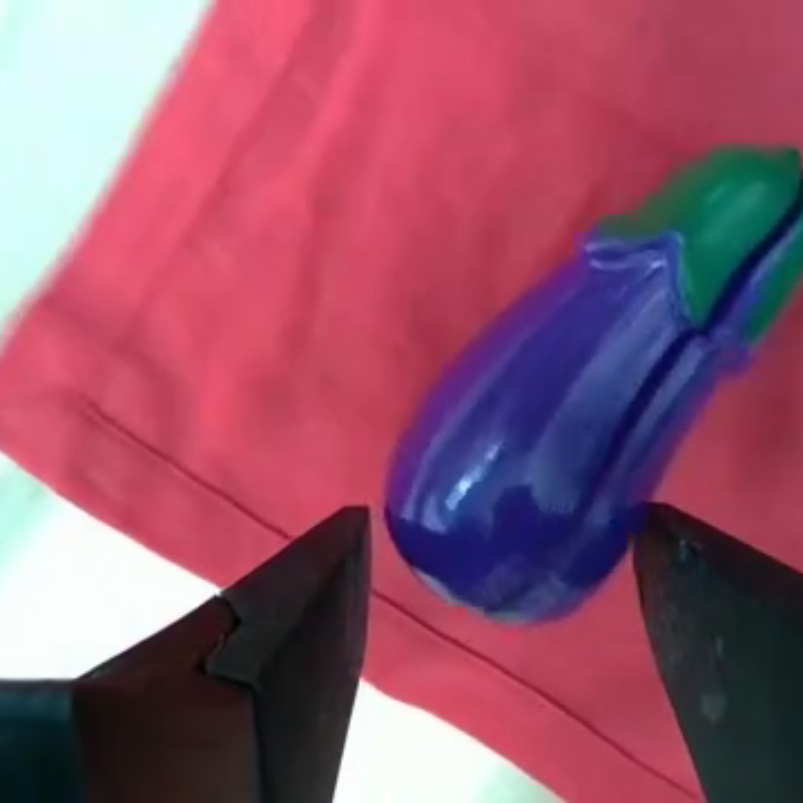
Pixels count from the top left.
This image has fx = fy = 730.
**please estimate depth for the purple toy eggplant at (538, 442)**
0.09 meters.

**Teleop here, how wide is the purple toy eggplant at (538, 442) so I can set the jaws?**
0.03 meters.

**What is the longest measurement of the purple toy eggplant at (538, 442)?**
0.07 meters.

